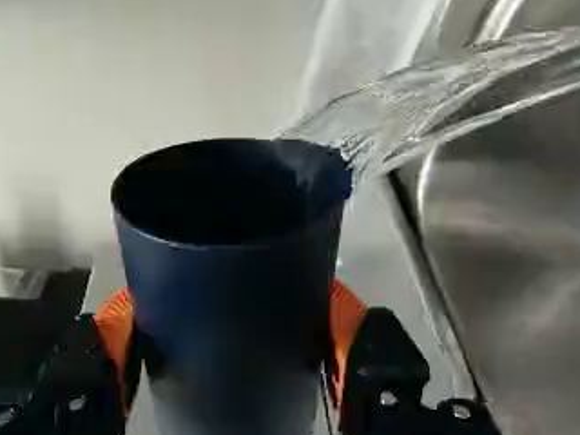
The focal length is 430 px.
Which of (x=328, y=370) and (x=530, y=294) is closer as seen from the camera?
(x=328, y=370)

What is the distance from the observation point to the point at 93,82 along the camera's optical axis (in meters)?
0.484

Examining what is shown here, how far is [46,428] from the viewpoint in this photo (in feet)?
0.371

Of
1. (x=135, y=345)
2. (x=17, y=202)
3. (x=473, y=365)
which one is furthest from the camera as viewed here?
(x=17, y=202)

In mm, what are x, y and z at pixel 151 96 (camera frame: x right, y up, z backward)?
(-169, 147, -507)

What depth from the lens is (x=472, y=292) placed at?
0.386m

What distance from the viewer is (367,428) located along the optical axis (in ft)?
0.397

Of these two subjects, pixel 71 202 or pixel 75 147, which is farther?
pixel 71 202

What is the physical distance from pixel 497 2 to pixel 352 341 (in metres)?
0.311

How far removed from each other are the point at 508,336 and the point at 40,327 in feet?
1.639

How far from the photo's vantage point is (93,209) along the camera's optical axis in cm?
61.8

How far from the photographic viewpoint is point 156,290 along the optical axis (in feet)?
0.348

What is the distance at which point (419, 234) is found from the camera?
0.420 metres

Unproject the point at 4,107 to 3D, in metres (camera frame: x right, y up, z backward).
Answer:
(-0.351, 0.136, -0.488)

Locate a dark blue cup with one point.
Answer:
[240,365]

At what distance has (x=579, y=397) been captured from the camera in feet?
1.096

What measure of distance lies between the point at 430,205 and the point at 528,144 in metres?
0.095

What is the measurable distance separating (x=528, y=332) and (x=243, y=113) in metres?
0.371
